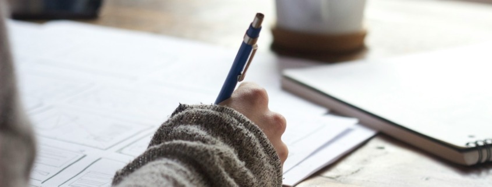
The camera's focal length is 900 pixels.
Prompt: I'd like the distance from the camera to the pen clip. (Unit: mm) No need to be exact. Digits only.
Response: 727

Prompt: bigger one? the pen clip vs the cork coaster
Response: cork coaster

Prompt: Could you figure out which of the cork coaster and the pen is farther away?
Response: cork coaster

